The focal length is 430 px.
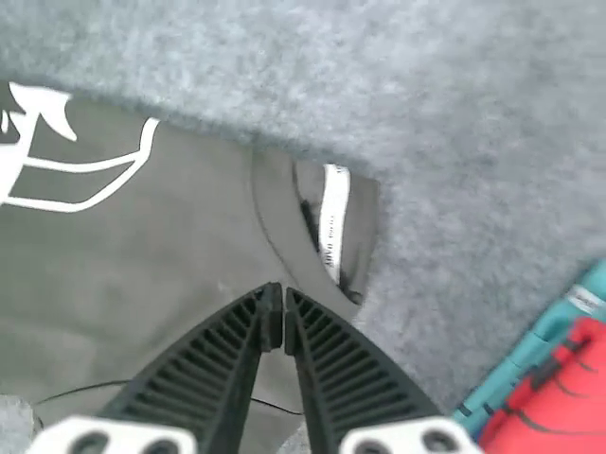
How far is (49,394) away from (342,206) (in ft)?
0.627

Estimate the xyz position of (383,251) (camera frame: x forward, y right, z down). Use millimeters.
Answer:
(231, 38, 13)

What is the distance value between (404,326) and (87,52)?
213 mm

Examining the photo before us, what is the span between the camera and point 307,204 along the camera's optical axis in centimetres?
21.9

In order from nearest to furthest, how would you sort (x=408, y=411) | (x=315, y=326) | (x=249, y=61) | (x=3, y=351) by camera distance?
(x=408, y=411) < (x=315, y=326) < (x=249, y=61) < (x=3, y=351)

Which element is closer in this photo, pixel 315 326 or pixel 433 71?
pixel 315 326

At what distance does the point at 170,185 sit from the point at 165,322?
74 mm

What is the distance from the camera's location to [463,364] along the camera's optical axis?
0.818 feet

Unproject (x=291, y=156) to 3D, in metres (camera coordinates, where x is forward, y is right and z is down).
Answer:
(0.216, -0.011, -0.036)

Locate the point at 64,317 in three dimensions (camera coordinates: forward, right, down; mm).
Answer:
(227, -131, 47)

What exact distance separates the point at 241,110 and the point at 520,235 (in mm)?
163

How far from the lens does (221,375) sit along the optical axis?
94mm

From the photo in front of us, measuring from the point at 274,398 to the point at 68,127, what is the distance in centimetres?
17.9

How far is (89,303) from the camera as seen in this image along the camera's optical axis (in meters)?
0.226

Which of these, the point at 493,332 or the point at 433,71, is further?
the point at 493,332

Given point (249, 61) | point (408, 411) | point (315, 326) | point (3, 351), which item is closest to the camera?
point (408, 411)

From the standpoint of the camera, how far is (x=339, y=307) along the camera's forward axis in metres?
0.226

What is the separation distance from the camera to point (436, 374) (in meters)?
0.249

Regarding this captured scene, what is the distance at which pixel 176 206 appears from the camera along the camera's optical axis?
218mm

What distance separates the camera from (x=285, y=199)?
221mm

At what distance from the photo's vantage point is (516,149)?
0.224 meters

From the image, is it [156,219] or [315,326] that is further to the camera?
[156,219]

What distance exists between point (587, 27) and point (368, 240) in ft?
0.499
